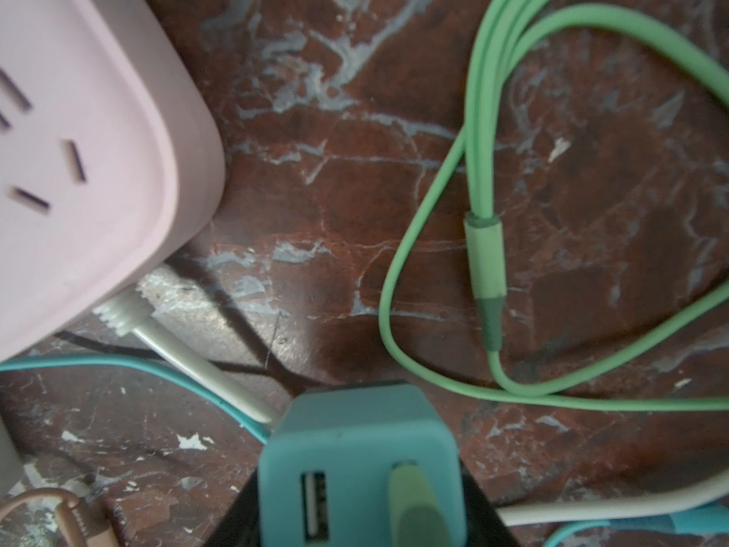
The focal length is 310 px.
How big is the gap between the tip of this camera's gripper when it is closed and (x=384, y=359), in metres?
0.03

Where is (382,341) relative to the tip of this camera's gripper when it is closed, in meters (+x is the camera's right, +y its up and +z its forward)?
(0.010, 0.028, 0.017)

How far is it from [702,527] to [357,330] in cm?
15.7

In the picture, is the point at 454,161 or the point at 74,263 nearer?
the point at 74,263

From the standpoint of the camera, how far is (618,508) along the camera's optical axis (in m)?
0.13

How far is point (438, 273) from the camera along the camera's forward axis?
0.336ft

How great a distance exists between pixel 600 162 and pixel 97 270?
13.5cm

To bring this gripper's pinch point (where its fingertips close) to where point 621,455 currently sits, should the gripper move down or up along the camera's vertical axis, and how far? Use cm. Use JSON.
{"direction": "down", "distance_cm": 2.2}

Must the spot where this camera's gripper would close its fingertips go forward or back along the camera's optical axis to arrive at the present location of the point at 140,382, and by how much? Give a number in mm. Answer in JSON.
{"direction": "forward", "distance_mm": 22}

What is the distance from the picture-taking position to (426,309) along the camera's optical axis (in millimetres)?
107

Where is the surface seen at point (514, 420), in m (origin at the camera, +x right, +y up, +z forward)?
(0.060, -0.055, 0.125)

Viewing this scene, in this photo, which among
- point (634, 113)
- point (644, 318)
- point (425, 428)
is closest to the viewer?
point (425, 428)

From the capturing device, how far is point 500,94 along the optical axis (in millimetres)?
85

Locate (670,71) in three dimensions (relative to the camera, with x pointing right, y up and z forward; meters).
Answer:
(0.081, 0.050, 0.084)

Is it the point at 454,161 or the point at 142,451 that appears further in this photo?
the point at 142,451

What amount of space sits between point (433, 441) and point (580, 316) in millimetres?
81

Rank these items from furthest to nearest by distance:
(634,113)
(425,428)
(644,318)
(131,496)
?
(131,496)
(644,318)
(634,113)
(425,428)

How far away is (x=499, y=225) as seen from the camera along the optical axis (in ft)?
0.26

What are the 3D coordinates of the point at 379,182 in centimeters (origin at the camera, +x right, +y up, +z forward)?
(0.4, 2.5, 9.2)

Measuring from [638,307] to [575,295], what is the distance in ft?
0.08

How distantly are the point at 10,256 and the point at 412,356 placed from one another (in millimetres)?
112

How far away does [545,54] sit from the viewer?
0.269 ft

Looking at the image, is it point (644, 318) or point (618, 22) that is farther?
point (644, 318)

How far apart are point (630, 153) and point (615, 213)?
0.02 m

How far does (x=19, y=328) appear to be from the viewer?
73mm

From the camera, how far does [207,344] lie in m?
0.11

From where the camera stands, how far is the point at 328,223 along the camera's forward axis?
0.315 feet
